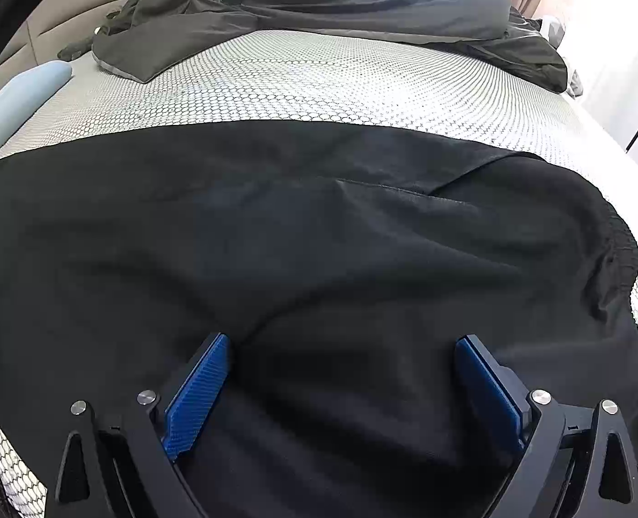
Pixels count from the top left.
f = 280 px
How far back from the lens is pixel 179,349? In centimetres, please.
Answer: 11.6 centimetres, roughly.
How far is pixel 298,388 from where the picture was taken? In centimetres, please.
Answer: I'd say 10.8 centimetres.
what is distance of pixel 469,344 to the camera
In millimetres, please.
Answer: That's 103 millimetres.
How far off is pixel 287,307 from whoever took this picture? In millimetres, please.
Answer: Pixel 287,307 sits about 127 millimetres away.
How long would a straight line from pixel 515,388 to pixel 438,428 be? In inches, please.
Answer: Approximately 1.5 inches.
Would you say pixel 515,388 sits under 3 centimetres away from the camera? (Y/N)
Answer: N
